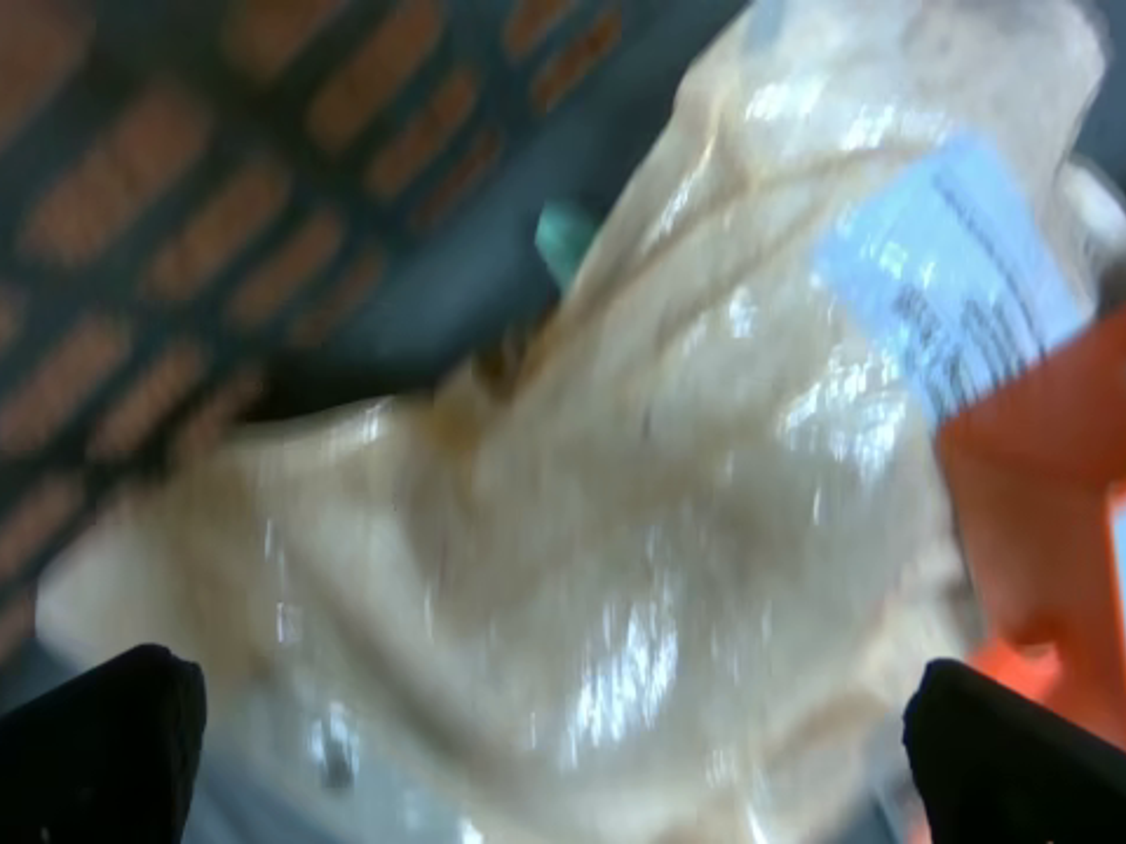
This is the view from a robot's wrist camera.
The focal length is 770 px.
How far away from the viewer does the orange carton sit? Use m. Answer in JSON.
Answer:
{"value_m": 0.100}
Would a 0.02 m slot accommodate the white label at 939,270 widthwise? Answer in JSON.
Answer:
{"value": false}
For this image, determine the depth of the white label at 939,270. Use m. Answer in JSON.
Answer:
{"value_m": 0.121}
